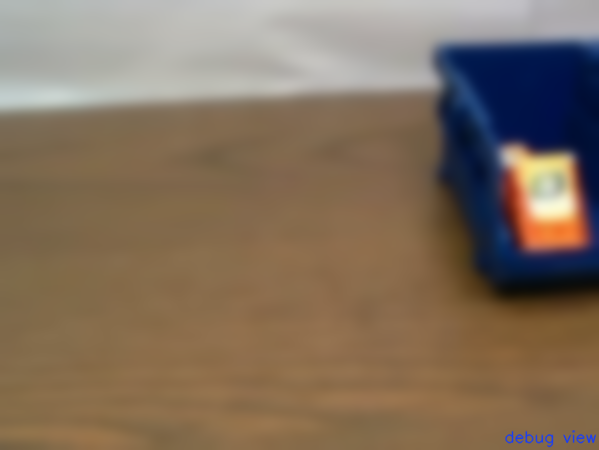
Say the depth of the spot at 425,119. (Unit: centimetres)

57.1 centimetres.

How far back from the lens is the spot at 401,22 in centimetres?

58.6 centimetres.

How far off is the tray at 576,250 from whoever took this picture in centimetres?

36.4 centimetres.

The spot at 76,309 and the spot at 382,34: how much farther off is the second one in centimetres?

18.8 centimetres.

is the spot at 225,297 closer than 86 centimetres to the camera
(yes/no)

Yes.

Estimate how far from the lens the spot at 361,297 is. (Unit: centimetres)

39.6 centimetres.

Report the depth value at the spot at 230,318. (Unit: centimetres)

38.9 centimetres.

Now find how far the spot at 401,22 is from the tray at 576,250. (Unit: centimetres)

28.4 centimetres.

